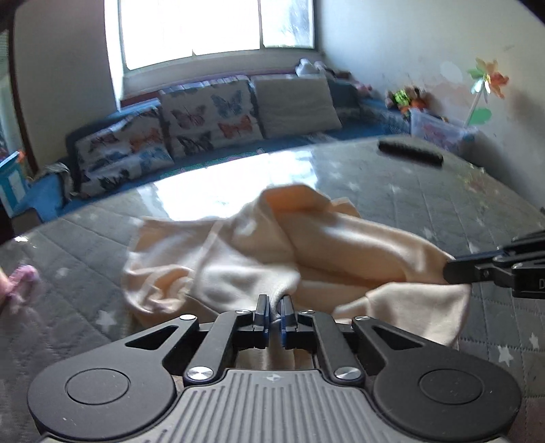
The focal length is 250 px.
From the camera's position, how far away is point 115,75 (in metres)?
1.33

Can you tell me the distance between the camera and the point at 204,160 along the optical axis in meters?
1.40

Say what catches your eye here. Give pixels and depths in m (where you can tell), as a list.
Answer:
- paper pinwheel (484, 85)
- cream garment (245, 259): 0.246 m

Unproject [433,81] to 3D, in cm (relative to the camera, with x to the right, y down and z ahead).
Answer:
(116.8, -116.5, 131.6)

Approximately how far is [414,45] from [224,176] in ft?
6.56

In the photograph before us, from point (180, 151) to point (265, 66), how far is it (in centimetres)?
146.3

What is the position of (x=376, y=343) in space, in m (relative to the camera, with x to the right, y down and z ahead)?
(0.033, 0.034, 0.073)

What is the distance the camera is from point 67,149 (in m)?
1.22

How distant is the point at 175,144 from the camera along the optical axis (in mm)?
1463

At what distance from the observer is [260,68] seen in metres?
2.14

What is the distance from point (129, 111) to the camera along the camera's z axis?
135.0 centimetres

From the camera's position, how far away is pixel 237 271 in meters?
0.23

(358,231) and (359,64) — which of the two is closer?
(358,231)

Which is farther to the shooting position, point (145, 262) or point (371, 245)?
point (145, 262)

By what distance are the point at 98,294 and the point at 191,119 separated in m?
1.50

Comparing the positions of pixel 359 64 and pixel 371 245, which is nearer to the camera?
pixel 371 245

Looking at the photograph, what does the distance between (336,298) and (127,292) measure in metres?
0.20

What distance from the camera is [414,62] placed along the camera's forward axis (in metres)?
1.38
